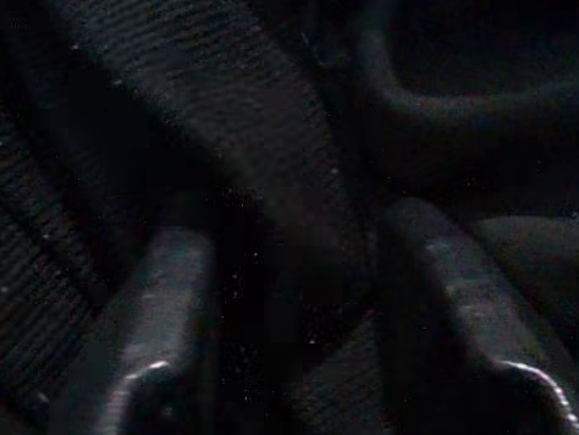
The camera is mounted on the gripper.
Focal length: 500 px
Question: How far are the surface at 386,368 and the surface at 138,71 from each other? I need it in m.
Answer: 0.061 m

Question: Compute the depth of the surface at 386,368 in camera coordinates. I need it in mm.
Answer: 84 mm

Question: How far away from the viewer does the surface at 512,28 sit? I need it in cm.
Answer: 9.5 cm

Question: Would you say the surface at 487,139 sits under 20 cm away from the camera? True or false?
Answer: True

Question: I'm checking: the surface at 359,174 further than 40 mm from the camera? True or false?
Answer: True

